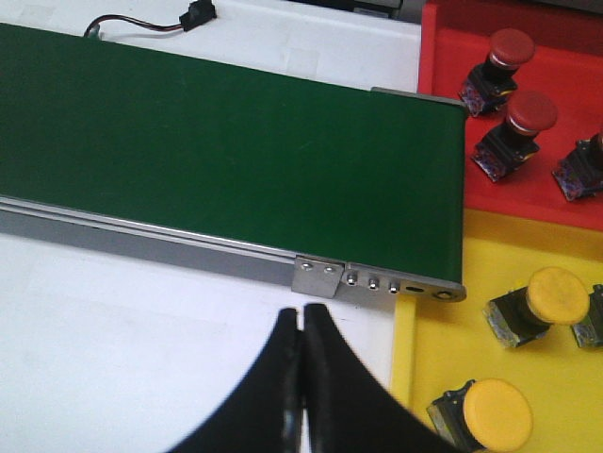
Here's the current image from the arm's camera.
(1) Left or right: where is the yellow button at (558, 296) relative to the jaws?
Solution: right
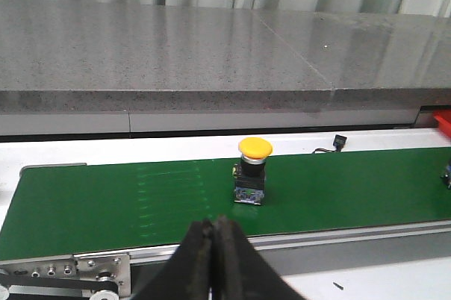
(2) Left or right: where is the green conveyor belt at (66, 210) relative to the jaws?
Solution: left
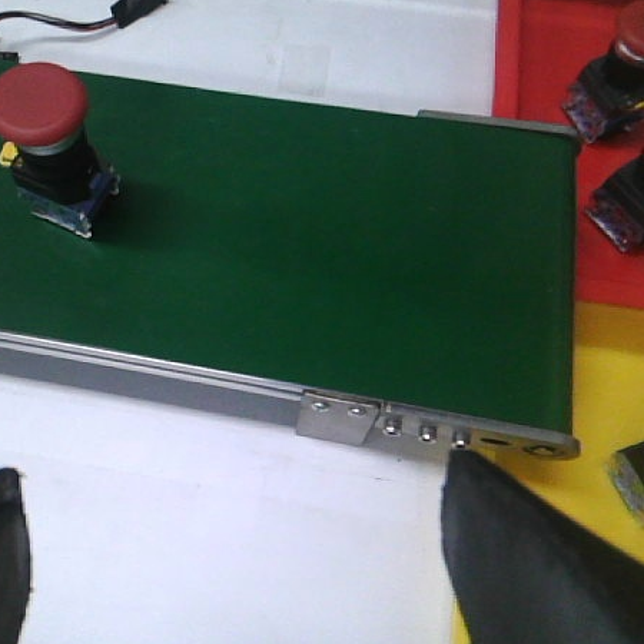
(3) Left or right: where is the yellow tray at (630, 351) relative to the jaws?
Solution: right
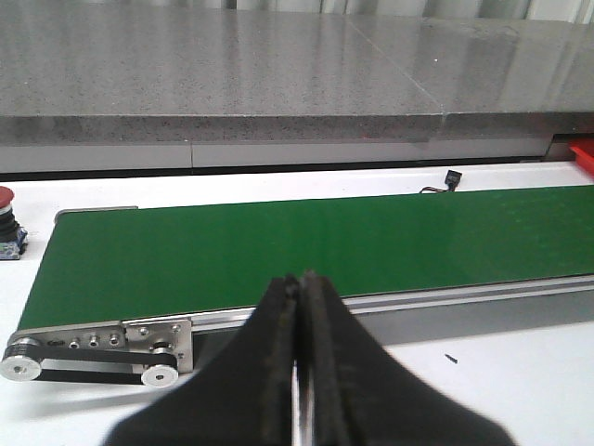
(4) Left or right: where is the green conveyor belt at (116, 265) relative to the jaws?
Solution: left
